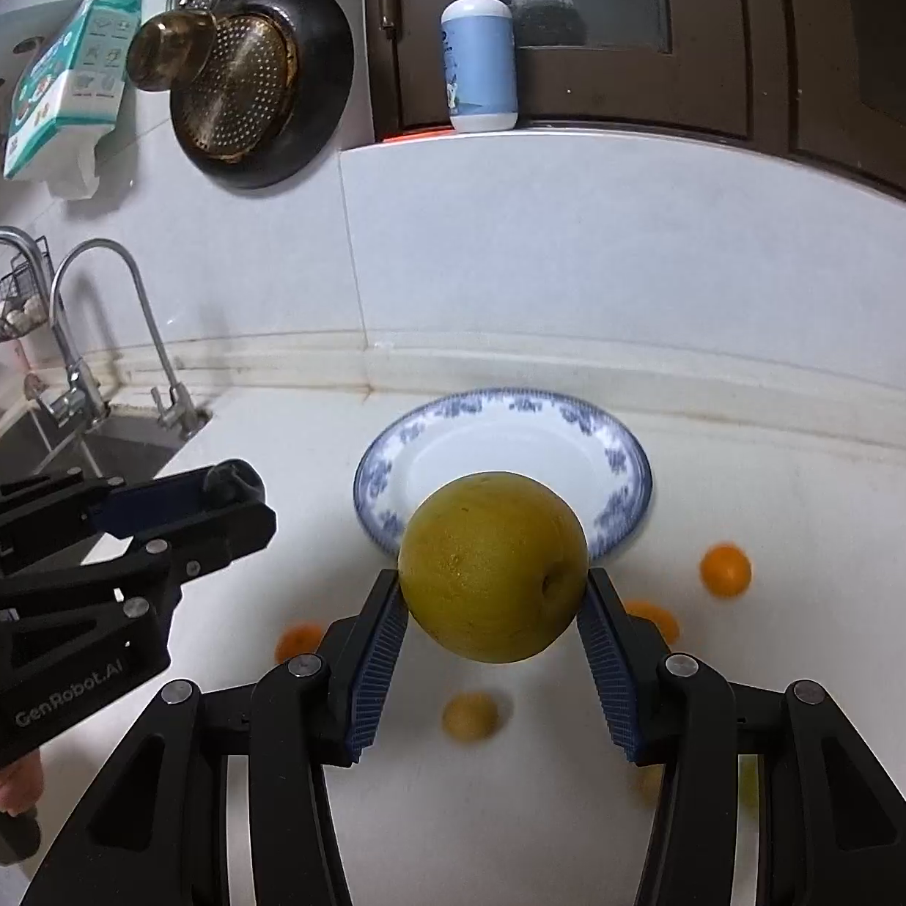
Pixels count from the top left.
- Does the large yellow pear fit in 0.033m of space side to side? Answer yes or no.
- no
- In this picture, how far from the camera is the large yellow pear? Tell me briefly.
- The large yellow pear has a depth from the camera of 0.093m.
